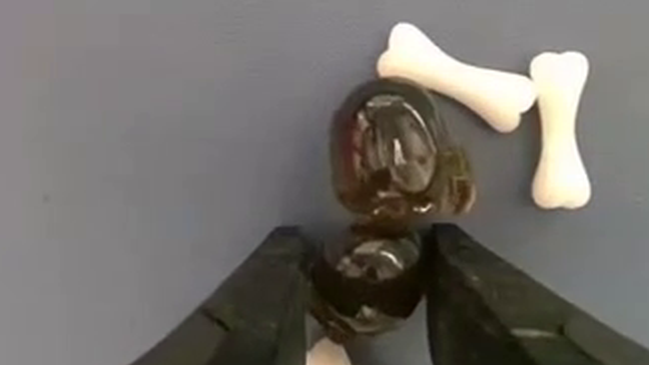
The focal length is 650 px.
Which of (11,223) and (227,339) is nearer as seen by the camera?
(227,339)

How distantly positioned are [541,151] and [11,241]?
8.6 cm

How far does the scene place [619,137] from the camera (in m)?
0.105

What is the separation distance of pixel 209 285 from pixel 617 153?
0.069m

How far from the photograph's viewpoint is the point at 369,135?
9.1cm

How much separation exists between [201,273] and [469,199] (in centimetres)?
4.4

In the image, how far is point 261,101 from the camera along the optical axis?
0.103 metres

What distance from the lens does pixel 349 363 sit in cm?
10.8

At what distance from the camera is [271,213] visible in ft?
0.347

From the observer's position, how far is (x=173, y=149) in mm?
104

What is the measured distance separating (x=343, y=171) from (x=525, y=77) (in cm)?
3.4

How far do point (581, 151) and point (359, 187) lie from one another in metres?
0.039

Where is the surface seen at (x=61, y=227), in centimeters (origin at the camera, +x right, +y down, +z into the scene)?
(-4.3, 0.7, 10.5)

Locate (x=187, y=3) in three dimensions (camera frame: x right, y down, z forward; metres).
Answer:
(-0.022, -0.028, 0.101)

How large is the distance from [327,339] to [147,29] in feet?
0.187

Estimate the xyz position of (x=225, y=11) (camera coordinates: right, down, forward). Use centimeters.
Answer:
(-1.6, -2.7, 10.1)

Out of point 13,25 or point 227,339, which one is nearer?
point 227,339

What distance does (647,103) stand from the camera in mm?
105

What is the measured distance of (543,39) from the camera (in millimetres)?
103

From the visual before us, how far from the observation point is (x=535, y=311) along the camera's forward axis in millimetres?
76
